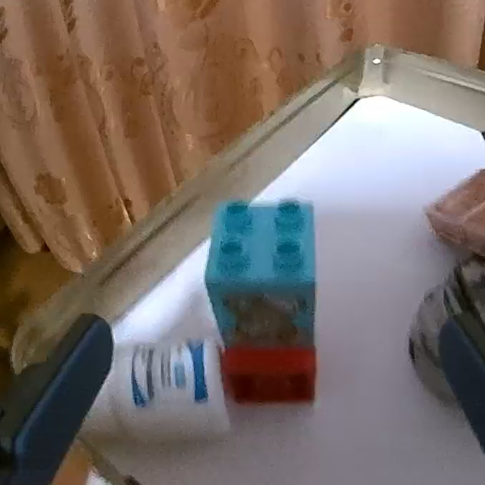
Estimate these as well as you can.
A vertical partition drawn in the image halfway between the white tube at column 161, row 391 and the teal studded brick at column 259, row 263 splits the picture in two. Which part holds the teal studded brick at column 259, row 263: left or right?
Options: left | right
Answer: right
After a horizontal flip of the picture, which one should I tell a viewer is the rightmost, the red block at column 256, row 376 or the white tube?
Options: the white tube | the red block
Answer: the white tube
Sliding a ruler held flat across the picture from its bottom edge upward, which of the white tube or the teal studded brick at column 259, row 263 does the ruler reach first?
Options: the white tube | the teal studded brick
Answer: the white tube
